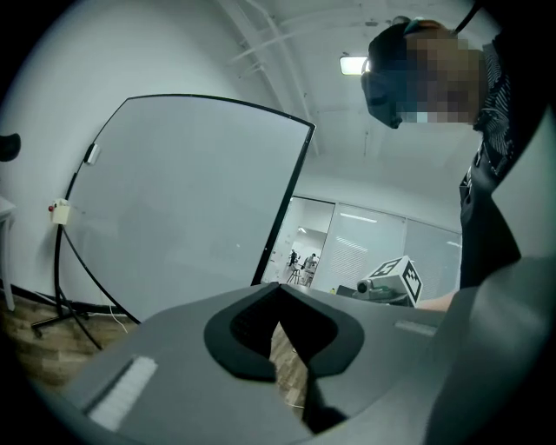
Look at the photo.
Operator: At what distance from the camera does the point at (360, 127) appear? Don't use digits.
Robot: one hundred eighty-eight centimetres
Operator: Guess how far the point at (352, 229) is from the lens. Don't use digits.
Robot: two hundred ten centimetres
Operator: Estimate the distance from the camera to the point at (276, 228). Don't use digits.
Robot: thirty-seven centimetres
Operator: Next: the point at (316, 111) or the point at (379, 298), which is closer to the camera?
Robot: the point at (379, 298)
Operator: Depth-wise, the point at (337, 205) or the point at (244, 227): which comes first?
Robot: the point at (244, 227)
